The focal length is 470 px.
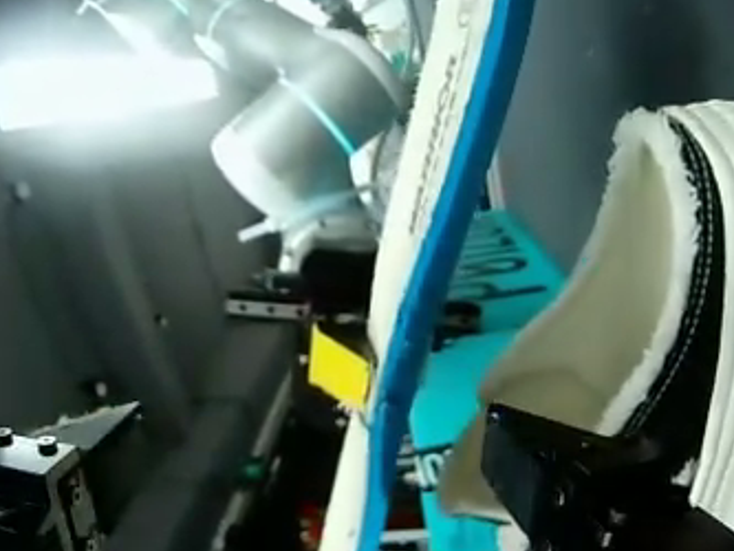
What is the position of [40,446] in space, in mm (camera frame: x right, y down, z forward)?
(-60, 34, 68)

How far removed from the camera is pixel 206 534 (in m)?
2.715

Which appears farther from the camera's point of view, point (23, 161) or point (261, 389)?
point (261, 389)

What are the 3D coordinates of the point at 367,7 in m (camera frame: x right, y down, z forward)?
(0.065, -2.867, 4.425)

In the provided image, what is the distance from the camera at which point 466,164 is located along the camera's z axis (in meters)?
0.086

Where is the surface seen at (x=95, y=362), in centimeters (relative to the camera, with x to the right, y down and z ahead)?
(-183.4, 62.2, 276.1)

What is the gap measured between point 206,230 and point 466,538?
4.197 meters

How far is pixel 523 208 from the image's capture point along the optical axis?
0.564 metres

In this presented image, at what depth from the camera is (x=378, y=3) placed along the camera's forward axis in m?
4.389

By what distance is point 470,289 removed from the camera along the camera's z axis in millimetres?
426

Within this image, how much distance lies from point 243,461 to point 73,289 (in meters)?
1.868

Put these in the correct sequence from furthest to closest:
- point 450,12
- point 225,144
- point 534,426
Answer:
1. point 225,144
2. point 450,12
3. point 534,426

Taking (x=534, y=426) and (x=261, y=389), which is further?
(x=261, y=389)

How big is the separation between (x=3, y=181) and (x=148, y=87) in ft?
3.444

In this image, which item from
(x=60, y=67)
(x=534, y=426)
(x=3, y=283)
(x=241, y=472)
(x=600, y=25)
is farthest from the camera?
(x=241, y=472)

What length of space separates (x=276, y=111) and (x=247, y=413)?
364.5 centimetres

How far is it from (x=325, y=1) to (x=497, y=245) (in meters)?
1.134

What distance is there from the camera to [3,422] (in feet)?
6.323

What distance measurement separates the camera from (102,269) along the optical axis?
9.234 feet

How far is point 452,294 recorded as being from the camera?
425 millimetres

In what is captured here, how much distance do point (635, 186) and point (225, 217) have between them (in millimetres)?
4746

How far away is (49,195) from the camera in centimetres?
241.2
